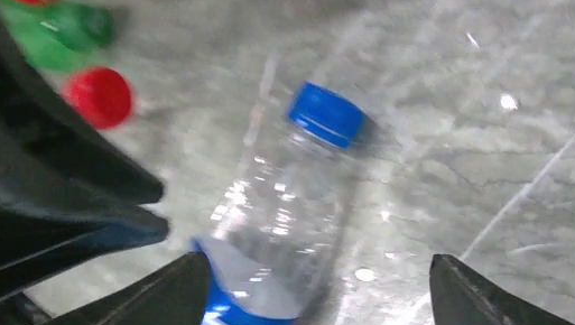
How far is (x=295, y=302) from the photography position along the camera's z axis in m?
0.23

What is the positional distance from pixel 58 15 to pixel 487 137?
0.25m

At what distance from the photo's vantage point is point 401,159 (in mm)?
207

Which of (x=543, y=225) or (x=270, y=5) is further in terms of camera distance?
(x=270, y=5)

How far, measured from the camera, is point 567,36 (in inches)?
6.79

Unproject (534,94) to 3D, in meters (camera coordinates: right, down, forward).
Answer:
(0.094, -0.026, 0.178)

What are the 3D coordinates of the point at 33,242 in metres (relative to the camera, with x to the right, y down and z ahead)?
(-0.084, 0.027, 0.169)

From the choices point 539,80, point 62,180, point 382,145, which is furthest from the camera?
point 382,145

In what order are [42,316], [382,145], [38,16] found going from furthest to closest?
[42,316]
[38,16]
[382,145]

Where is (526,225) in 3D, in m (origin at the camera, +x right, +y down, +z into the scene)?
(0.091, 0.024, 0.176)

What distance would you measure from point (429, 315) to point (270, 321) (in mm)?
68

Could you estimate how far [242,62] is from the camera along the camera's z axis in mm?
261

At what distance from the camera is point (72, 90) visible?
0.865 feet

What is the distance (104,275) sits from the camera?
12.60 inches

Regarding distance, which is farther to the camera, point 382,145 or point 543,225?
point 382,145

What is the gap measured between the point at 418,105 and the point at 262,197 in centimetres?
9.2

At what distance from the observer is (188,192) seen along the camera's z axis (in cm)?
28.0

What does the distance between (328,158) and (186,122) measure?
0.314 feet

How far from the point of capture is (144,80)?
305 millimetres

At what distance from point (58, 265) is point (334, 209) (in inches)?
4.53

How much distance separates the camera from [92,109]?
264mm

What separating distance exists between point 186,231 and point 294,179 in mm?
79

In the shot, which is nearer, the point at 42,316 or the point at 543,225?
the point at 543,225
